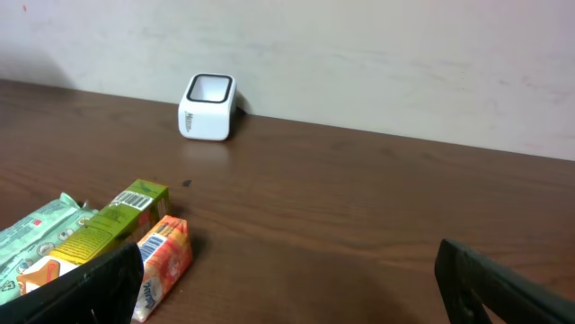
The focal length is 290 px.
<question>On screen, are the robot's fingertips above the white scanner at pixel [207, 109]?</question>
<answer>No.</answer>
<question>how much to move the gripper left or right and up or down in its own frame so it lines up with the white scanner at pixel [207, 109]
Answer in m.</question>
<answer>In the gripper frame, pointing the fingers straight at the white scanner at pixel [207, 109] calls for a shift of 0.132 m to the left and 0.052 m down.</answer>
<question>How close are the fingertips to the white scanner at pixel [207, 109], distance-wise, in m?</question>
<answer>The fingertips are 0.427 m from the white scanner at pixel [207, 109].</answer>
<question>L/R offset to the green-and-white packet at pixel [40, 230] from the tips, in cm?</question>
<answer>Probably 22.5 cm to the left.</answer>
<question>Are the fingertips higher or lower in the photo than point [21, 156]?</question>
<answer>The fingertips are lower in the photo.</answer>
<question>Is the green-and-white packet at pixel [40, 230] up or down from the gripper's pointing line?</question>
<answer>For pointing at the green-and-white packet at pixel [40, 230], the required vertical shift in the gripper's frame is down.</answer>
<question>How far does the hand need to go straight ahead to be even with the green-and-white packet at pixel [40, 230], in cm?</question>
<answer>I'd say 14.1 cm.</answer>
